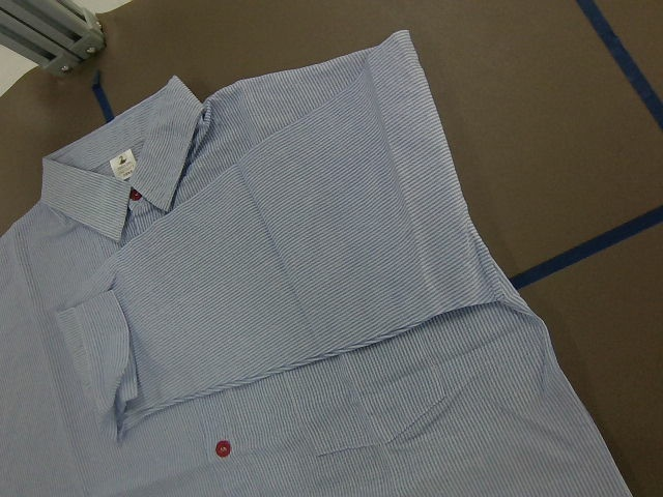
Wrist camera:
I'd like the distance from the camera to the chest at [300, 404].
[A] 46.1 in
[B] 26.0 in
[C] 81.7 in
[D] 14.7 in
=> [D] 14.7 in
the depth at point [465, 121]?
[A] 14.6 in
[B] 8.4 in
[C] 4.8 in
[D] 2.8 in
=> [A] 14.6 in
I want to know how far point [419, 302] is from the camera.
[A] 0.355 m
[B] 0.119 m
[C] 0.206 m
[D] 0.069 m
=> [A] 0.355 m
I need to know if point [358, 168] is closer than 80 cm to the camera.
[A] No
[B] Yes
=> [B] Yes
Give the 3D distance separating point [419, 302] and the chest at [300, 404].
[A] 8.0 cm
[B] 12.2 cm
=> [B] 12.2 cm
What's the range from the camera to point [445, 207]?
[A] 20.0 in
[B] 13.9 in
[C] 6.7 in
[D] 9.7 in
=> [B] 13.9 in
